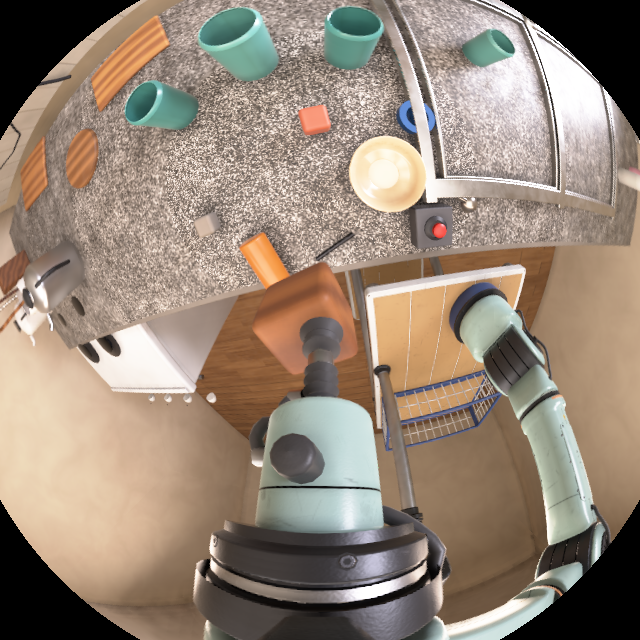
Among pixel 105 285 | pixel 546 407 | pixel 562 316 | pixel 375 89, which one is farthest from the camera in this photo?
pixel 562 316

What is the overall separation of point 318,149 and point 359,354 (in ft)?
5.848

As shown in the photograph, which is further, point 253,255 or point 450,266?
point 450,266

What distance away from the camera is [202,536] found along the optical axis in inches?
57.46

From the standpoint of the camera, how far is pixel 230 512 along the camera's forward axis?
2.141 metres

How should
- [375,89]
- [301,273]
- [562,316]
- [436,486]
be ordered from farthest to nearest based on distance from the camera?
1. [436,486]
2. [562,316]
3. [375,89]
4. [301,273]

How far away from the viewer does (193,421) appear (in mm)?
2215

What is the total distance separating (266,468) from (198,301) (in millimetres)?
602

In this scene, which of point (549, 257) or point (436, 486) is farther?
point (436, 486)

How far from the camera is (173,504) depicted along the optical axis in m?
1.378

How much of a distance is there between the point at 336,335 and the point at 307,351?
0.057 feet

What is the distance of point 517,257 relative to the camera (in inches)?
51.58

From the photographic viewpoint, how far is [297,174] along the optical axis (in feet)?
1.220

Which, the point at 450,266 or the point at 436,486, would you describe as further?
the point at 436,486

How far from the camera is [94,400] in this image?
1.034 meters

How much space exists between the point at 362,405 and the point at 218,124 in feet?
9.015

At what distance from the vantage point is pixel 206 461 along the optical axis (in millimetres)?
2174

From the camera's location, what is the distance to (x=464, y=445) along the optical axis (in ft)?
8.129

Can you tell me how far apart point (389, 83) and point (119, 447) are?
2.598 meters

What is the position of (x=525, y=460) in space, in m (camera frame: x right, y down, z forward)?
(2.841, 1.943, 1.643)

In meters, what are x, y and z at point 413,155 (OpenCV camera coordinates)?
(0.175, -0.308, 0.308)

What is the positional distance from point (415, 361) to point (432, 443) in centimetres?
309.6

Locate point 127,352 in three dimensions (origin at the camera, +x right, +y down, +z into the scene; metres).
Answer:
(-0.897, 0.151, 0.748)
